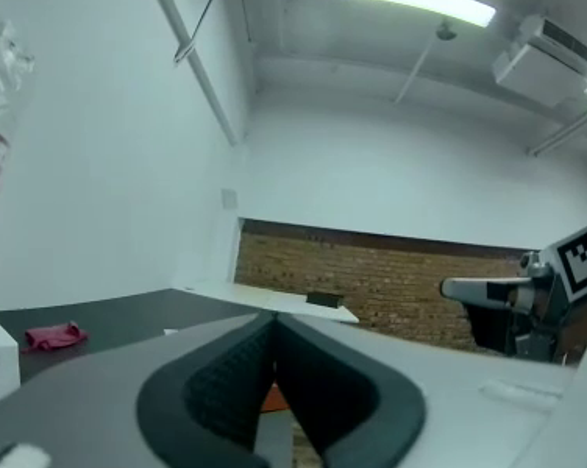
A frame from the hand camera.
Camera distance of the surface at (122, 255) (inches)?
The surface at (122, 255) sits 33.7 inches from the camera.
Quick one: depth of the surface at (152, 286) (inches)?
Along the camera's viewing axis, the surface at (152, 286) is 43.9 inches out.
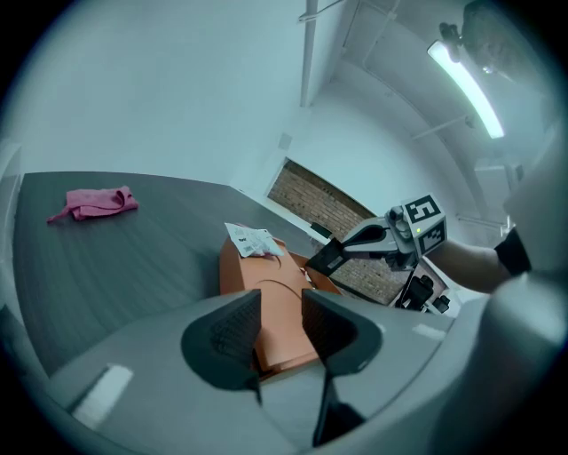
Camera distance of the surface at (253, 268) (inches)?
The surface at (253, 268) sits 6.7 inches from the camera.
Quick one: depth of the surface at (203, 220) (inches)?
Along the camera's viewing axis, the surface at (203, 220) is 13.7 inches out.
